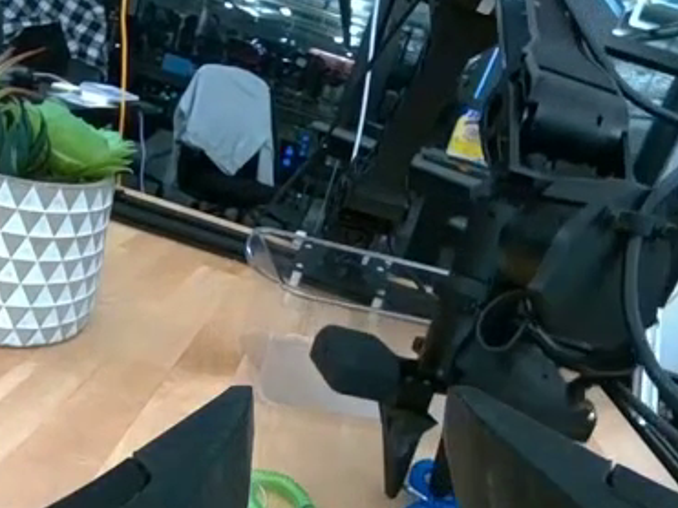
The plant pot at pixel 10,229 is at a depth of 394 mm.
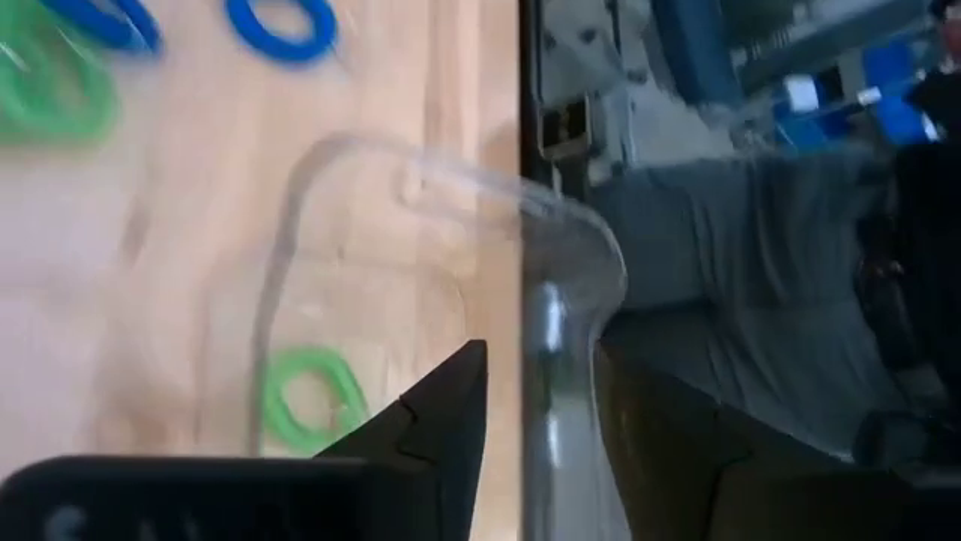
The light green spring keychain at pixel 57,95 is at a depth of 178 mm.
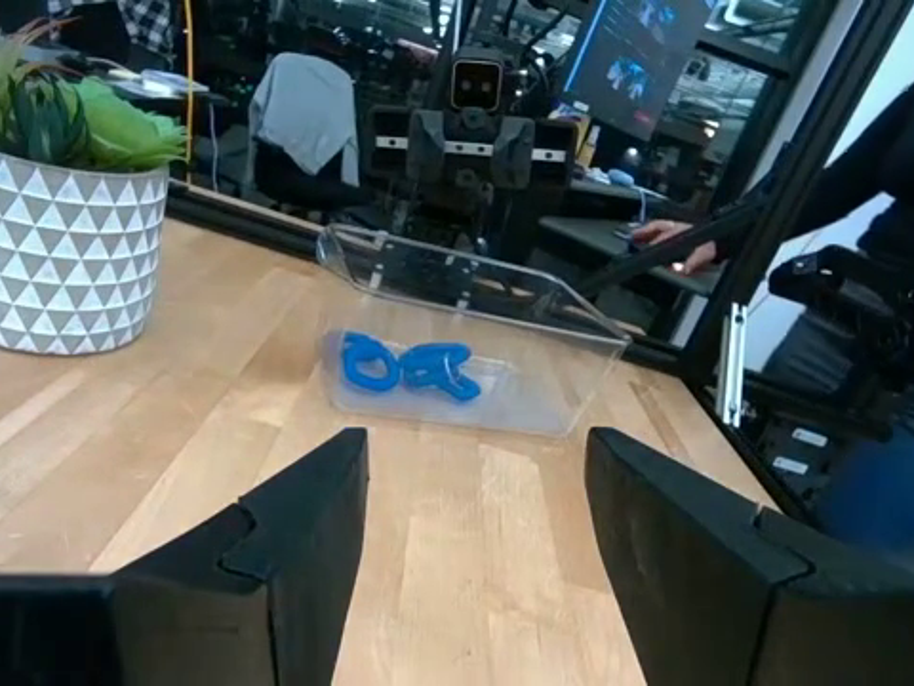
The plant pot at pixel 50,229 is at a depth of 371 mm.
